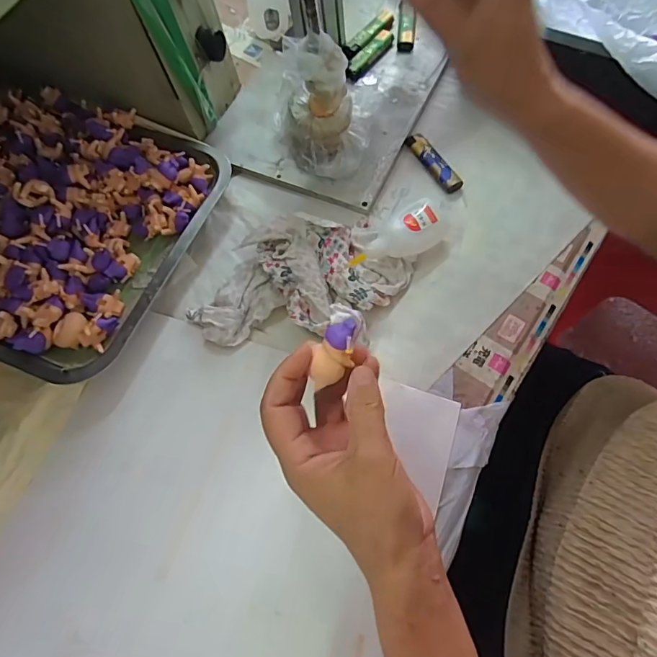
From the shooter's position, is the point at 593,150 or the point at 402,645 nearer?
the point at 402,645

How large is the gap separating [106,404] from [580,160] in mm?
409

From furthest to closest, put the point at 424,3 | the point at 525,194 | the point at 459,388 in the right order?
1. the point at 525,194
2. the point at 459,388
3. the point at 424,3

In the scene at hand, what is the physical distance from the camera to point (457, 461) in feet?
1.150

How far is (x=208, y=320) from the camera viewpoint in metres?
0.397

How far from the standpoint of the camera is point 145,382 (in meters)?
0.390

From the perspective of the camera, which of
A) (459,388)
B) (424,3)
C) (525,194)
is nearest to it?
(424,3)

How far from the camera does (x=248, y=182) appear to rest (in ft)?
1.540

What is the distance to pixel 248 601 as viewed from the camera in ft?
1.057

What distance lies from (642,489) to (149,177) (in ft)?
1.614

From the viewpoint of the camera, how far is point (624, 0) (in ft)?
1.523

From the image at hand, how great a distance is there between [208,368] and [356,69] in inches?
14.50

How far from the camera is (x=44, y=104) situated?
47.3cm

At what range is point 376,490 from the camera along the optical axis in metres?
0.244

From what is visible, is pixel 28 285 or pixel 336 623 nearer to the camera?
pixel 336 623

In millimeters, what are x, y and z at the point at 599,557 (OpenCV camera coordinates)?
(191, 160, 315)

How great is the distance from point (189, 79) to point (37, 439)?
0.343 metres

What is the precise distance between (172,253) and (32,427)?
17.9 centimetres

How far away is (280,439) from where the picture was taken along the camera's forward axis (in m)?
0.273

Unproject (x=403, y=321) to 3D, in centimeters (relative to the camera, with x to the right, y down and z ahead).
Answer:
(6.7, -0.7, 39.6)

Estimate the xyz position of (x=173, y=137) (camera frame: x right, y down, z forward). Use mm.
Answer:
(-162, -203, 471)

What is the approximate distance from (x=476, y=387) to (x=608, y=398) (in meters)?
0.172

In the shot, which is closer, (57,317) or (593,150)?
(593,150)
